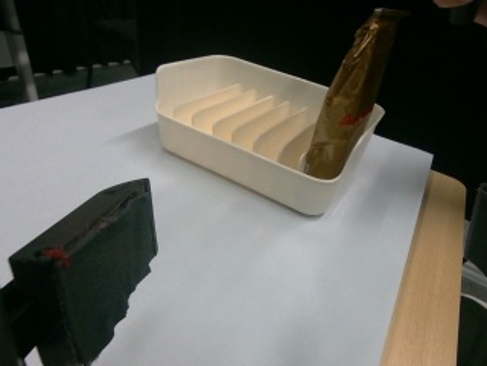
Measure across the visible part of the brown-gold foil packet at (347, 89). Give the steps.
Physical size ≈ 4.1 cm
Edges: (332, 83), (374, 100)
Size in pixels = √((374 − 332)² + (100 − 83)²) = 45 px
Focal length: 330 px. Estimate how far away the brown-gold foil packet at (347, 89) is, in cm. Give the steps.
Distance from the camera = focal length × physical size / size in pixels = 330 × 4.1 / 45 = 30.1 cm
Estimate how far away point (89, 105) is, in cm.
45.6
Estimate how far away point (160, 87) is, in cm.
36.9
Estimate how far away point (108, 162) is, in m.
0.35
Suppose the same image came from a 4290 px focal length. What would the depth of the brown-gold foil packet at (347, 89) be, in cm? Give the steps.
Distance from the camera = focal length × physical size / size in pixels = 4290 × 4.1 / 45 = 390.9 cm
